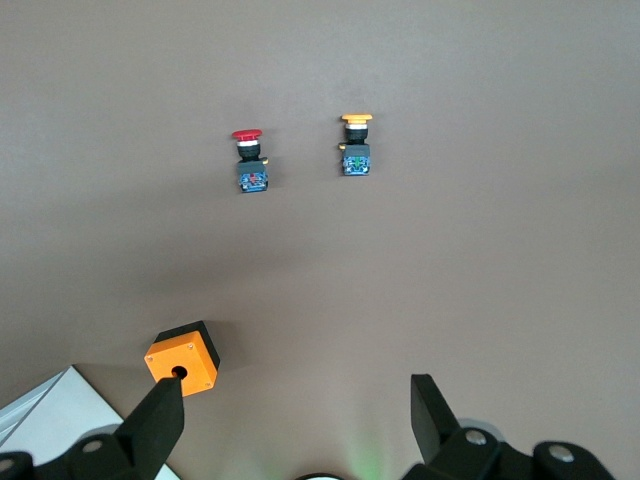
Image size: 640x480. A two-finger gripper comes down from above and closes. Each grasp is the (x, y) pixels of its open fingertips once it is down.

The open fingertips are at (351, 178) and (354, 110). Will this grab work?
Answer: Yes

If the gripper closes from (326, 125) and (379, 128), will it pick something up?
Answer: Yes

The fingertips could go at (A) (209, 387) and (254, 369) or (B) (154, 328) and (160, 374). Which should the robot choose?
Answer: B

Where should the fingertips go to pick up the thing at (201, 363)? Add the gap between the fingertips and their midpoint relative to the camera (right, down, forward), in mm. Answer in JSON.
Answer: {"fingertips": [[180, 376], [226, 360]], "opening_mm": 71, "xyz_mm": [-172, 184, 559]}

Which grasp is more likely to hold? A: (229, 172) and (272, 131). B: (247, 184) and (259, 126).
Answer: A

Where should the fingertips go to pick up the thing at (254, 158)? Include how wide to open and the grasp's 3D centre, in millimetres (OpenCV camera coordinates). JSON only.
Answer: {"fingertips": [[231, 162], [275, 157]], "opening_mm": 58, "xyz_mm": [-90, -107, 506]}

